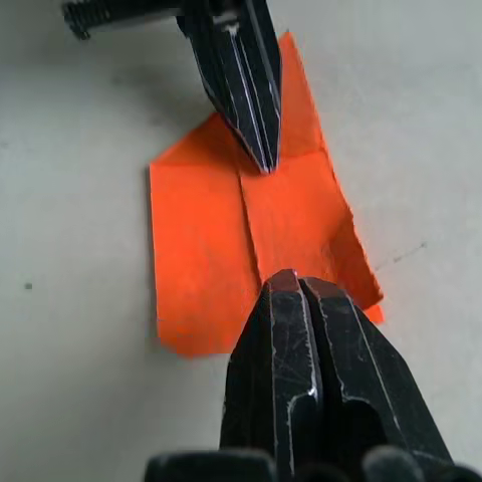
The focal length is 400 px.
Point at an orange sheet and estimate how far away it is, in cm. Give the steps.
Position in the image: (231, 225)
Edge pixels: (154, 239), (334, 177)
Size in the image = √((334 − 154)² + (239 − 177)²) = 190 px
Real size ≈ 7.3 cm
Distance from the camera = focal length × real size / size in the image = 400 × 7.3 / 190 = 15.4 cm
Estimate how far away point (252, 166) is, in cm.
16.0
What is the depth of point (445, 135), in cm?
16.6
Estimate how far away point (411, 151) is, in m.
0.163
